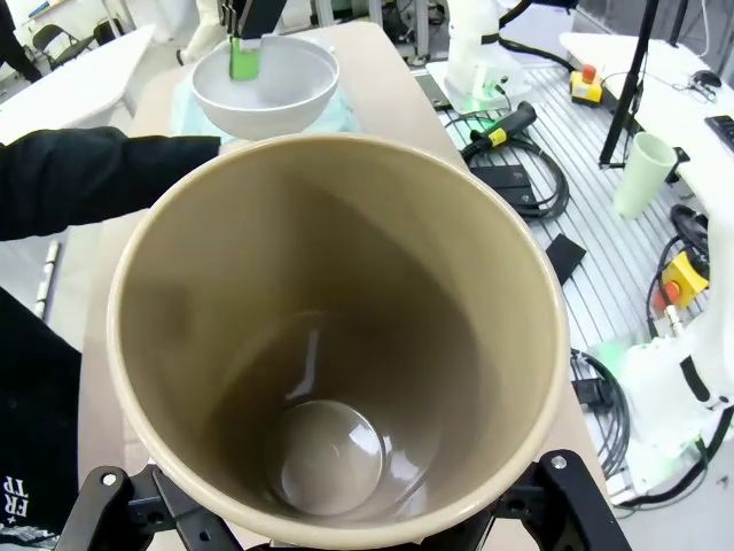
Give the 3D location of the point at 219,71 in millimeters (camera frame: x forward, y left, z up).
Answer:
(320, 122, 187)

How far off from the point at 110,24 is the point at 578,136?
12.784ft

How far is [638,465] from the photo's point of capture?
44.7 centimetres

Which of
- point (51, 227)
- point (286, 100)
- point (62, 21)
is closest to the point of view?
point (286, 100)

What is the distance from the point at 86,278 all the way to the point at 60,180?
1670mm

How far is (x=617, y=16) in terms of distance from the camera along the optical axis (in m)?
2.524

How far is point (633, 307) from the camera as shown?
23.38 inches

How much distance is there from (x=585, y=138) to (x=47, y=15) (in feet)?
14.676

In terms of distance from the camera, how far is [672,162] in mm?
566

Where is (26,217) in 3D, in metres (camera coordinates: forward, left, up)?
(0.346, 0.359, 0.072)

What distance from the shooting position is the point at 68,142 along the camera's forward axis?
346 mm

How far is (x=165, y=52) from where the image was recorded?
3.028 metres

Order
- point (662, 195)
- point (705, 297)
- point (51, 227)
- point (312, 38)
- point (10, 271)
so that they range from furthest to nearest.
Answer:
1. point (10, 271)
2. point (312, 38)
3. point (662, 195)
4. point (705, 297)
5. point (51, 227)

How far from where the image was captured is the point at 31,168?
327 millimetres

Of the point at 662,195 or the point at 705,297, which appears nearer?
the point at 705,297

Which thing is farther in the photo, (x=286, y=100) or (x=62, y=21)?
(x=62, y=21)

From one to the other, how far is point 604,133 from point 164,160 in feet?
3.043

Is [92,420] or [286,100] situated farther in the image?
[92,420]

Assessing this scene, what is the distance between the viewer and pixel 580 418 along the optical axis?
0.387 m

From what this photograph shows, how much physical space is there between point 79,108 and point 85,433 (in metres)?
0.956

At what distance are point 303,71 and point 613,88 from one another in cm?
90.6

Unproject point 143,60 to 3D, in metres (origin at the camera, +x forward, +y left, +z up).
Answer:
(3.032, 1.935, 2.019)

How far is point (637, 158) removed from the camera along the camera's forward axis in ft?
1.925
